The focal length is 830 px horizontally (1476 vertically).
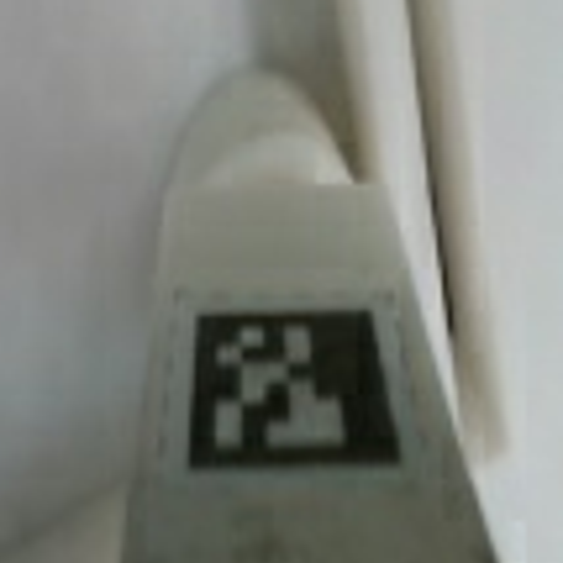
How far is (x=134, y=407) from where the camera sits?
0.519ft

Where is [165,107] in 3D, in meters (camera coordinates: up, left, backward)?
(0.018, 0.021, -0.150)

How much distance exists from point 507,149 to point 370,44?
0.076 feet

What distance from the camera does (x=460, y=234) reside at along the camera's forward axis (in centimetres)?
13.2

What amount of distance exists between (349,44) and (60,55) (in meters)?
0.052

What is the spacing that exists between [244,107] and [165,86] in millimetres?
19

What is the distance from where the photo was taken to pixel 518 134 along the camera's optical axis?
0.423 ft

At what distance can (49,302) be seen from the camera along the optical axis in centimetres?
15.3

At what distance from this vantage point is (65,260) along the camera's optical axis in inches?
6.01

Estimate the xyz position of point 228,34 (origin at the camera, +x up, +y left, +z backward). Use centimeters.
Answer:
(2.5, 0.9, -14.9)

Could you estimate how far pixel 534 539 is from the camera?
0.143m

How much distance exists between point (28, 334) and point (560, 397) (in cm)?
9.4

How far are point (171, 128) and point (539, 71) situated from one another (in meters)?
0.063

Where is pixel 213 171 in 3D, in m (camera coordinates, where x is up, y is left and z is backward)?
(0.009, 0.010, -0.126)

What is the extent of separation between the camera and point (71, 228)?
0.152m

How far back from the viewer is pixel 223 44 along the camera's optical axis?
0.490ft

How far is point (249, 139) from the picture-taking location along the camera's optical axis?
127mm
